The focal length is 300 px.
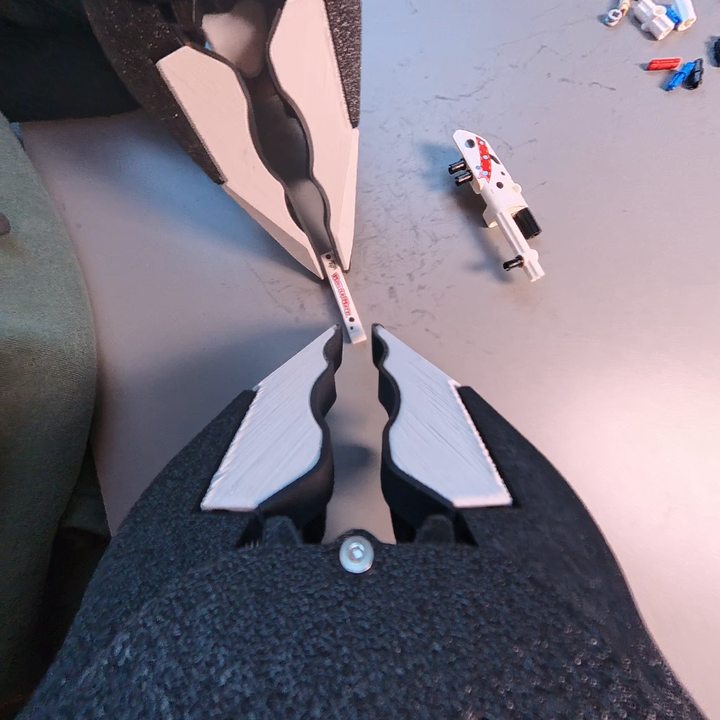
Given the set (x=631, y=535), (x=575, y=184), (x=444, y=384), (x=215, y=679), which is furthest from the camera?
(x=575, y=184)

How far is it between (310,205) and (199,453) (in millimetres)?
161

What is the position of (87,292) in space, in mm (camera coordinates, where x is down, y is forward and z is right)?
(-41, 184, -166)

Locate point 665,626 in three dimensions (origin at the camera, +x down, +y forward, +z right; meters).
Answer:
(0.123, 0.139, 0.140)

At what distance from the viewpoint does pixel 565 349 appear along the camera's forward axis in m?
0.161

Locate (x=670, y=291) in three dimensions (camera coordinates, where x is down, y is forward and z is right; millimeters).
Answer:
(-37, 162, 166)

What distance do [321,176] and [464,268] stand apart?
90 mm

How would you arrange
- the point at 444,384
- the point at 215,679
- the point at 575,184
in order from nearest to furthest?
the point at 215,679
the point at 444,384
the point at 575,184

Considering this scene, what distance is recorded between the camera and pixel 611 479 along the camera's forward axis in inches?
5.91

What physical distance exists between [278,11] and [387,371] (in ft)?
0.438

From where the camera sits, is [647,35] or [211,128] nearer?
[211,128]

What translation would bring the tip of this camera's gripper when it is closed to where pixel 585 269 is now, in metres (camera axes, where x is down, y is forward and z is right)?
(-0.036, 0.014, 0.124)

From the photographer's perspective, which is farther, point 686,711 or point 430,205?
point 430,205

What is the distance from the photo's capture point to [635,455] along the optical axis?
151 millimetres

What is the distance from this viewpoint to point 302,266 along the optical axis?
178 mm

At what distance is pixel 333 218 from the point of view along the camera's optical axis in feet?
0.487

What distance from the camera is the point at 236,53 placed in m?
0.128

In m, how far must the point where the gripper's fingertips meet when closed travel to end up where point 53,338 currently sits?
0.156

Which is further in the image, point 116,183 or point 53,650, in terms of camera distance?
point 116,183

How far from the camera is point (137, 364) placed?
0.576ft

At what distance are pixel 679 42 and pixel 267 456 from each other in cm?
32.4

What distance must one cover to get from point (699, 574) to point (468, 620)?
183mm

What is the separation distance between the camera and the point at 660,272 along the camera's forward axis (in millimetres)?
164

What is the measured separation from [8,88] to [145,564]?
0.311m

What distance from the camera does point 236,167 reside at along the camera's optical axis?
0.131 meters

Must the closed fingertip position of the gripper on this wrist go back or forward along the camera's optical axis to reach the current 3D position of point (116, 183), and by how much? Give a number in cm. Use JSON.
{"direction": "forward", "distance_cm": 4.2}

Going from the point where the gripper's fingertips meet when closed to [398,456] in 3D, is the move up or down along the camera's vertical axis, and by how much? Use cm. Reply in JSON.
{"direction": "down", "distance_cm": 3.8}
